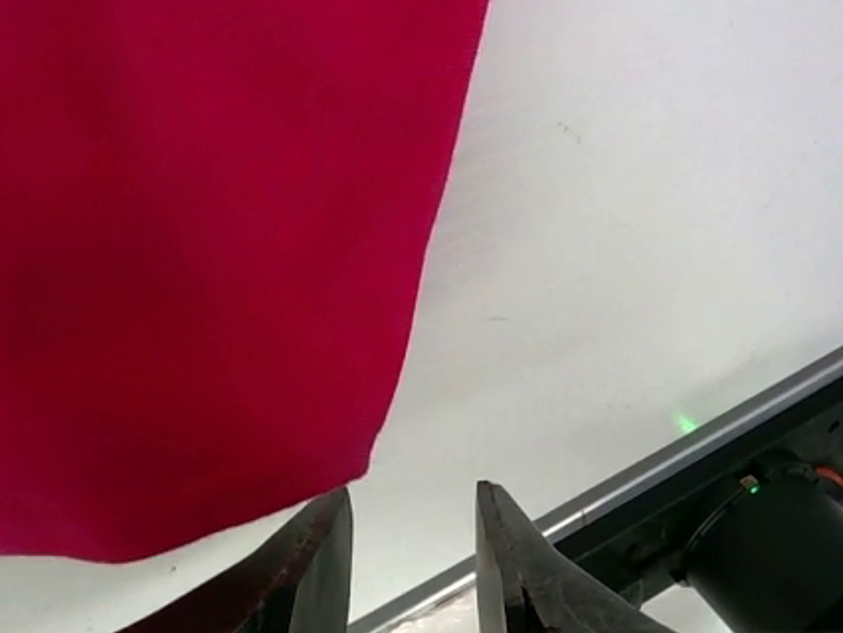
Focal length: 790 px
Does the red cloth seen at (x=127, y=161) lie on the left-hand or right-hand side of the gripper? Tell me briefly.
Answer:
The red cloth? left.
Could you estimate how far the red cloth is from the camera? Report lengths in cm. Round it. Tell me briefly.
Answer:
About 12 centimetres from the camera.
